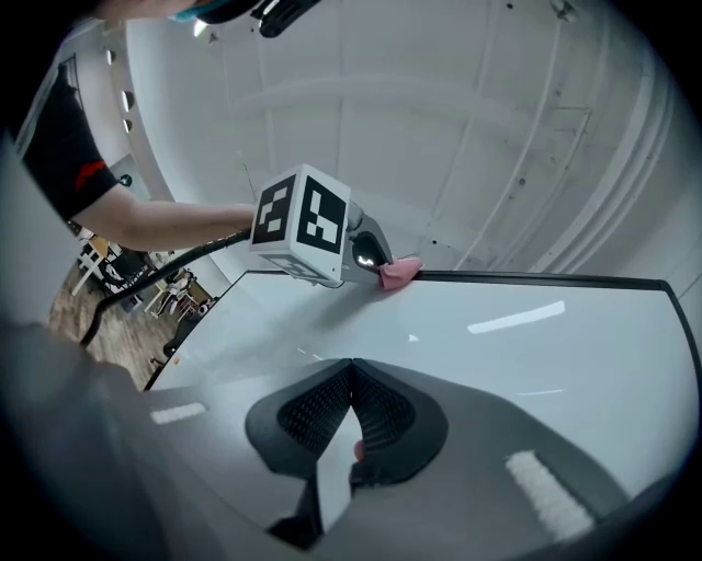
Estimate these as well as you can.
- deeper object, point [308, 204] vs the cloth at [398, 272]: cloth at [398, 272]
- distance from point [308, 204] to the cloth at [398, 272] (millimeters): 168
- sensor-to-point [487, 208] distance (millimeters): 1608
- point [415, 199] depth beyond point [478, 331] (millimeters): 1880
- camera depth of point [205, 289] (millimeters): 5191
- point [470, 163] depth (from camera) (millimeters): 1399
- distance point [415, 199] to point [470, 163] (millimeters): 821
